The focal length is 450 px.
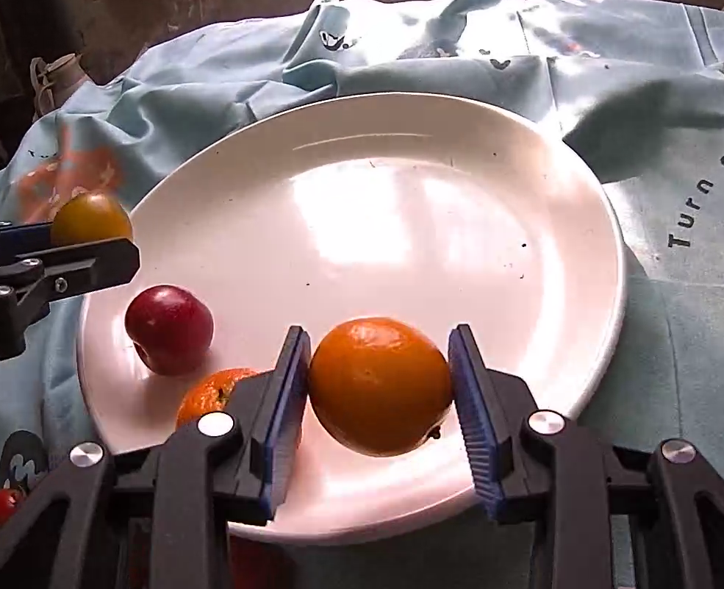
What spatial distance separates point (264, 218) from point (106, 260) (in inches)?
4.59

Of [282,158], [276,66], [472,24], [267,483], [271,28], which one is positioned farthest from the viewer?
[271,28]

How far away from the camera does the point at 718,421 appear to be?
0.12m

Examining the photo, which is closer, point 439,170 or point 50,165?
point 439,170

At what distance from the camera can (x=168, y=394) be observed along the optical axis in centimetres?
18.7

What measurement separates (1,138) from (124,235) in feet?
6.54

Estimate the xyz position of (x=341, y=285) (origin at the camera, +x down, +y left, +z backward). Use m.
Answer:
(-0.004, 0.010, -0.215)

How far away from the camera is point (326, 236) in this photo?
0.24 m

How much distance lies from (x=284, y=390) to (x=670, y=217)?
0.669ft

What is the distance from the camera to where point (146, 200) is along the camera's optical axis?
0.812 feet

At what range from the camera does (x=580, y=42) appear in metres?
0.32

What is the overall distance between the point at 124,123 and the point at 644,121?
398 mm

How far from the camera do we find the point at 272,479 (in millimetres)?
75

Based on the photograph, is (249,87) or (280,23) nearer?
(249,87)

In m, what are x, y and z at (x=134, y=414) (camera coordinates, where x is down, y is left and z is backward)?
(0.054, 0.097, -0.173)

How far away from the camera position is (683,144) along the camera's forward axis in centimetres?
20.3

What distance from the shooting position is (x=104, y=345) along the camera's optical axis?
0.623 ft
